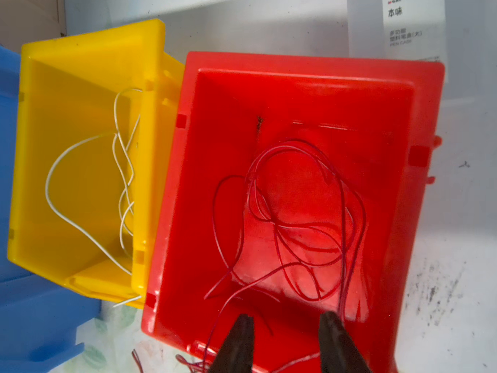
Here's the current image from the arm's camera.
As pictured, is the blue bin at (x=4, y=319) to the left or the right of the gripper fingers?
left
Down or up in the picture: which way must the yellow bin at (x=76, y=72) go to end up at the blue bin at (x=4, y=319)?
down
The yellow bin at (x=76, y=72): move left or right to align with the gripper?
right
